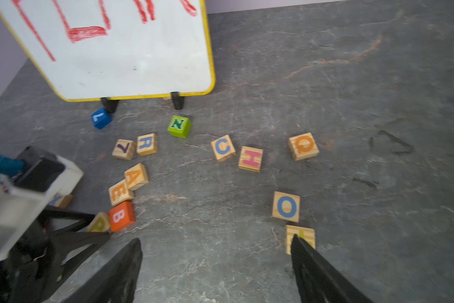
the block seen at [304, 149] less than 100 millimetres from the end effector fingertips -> no
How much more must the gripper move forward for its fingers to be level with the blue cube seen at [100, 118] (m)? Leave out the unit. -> 0.261
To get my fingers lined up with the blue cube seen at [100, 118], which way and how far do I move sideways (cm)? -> left 22.6
